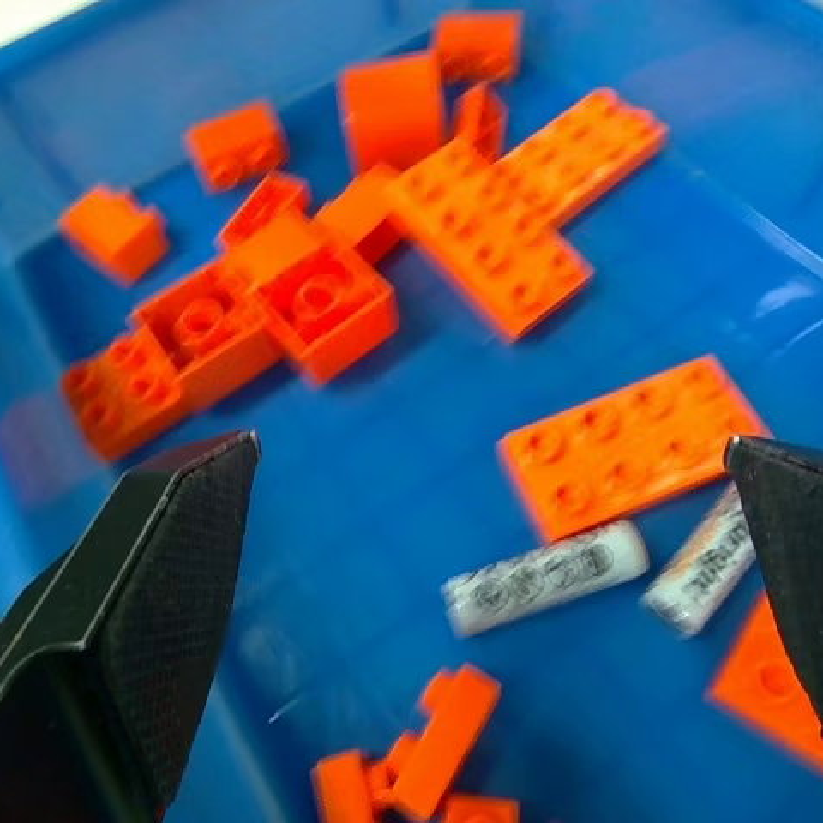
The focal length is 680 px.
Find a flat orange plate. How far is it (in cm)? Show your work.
Pixel: (631, 443)
Edges: (520, 493), (748, 403)
Span in pixels = √((748 - 520)² + (493 - 403)²) = 245 px
True span ≈ 6.4 cm
Distance from the camera = focal length · true span / span in pixels = 680 · 6.4 / 245 = 17.8 cm
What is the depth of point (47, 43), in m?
0.199
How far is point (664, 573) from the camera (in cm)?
15.6
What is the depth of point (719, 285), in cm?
19.7
